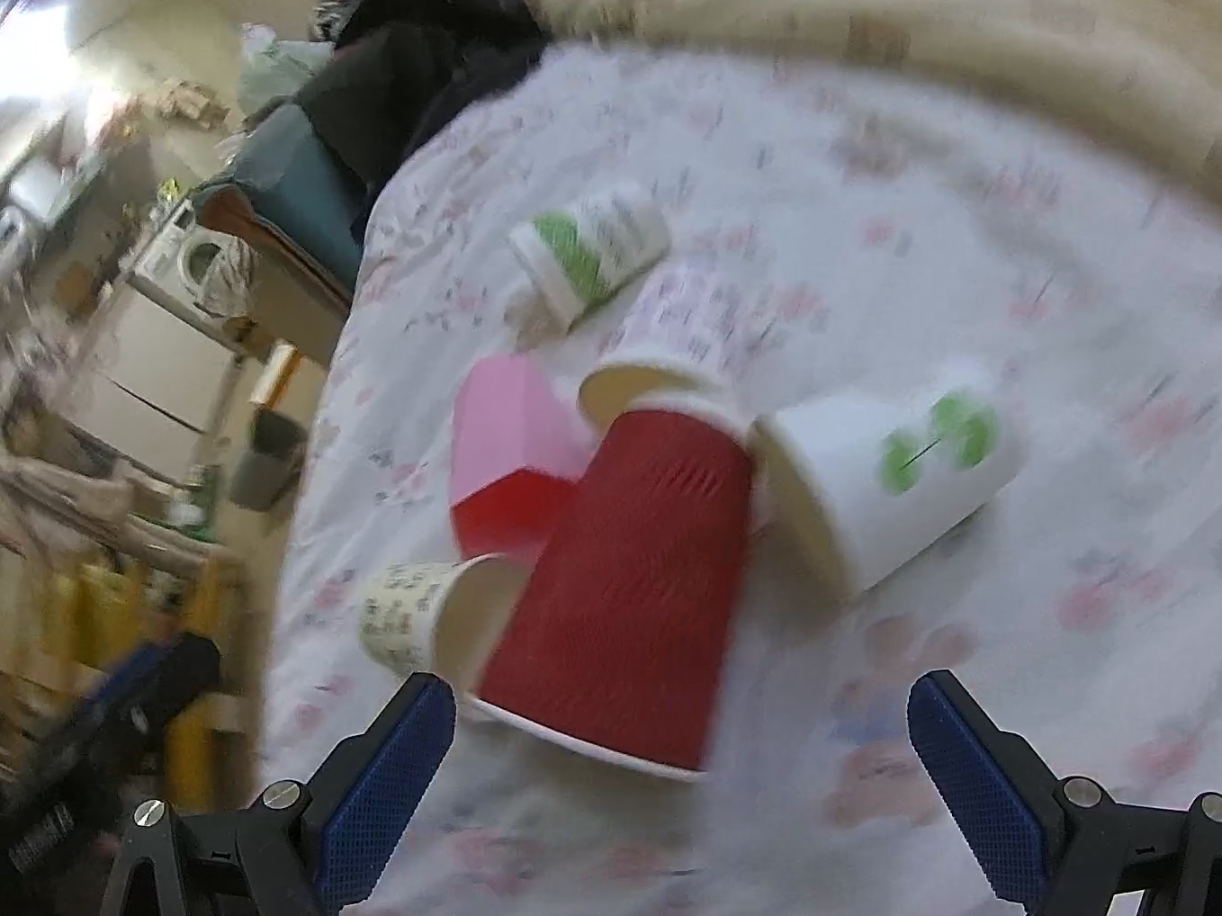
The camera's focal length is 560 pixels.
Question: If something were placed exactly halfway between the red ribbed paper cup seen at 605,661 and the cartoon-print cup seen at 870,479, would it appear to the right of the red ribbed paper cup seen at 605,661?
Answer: yes

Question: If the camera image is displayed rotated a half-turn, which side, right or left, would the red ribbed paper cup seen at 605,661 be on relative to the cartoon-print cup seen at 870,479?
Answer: right

